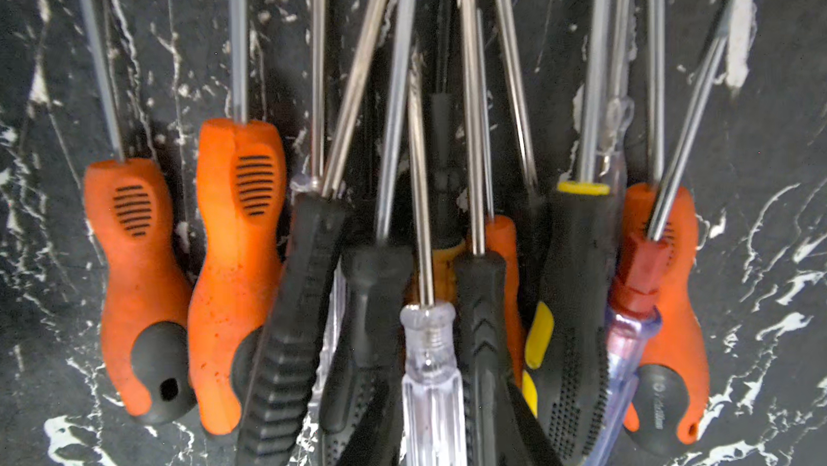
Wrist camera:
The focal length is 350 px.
Input: In the image from the wrist camera, what shift lines the gripper up on the dark-handled screwdriver located at (285, 361)? Measure in mm. Roughly is fine. Reply in plain English.
Output: You'd go 42 mm left and 15 mm up.
Input: distance from camera to the dark-handled screwdriver located at (285, 361)? Measure in mm. Roughly is fine. Reply in plain English.
Output: Approximately 88 mm.
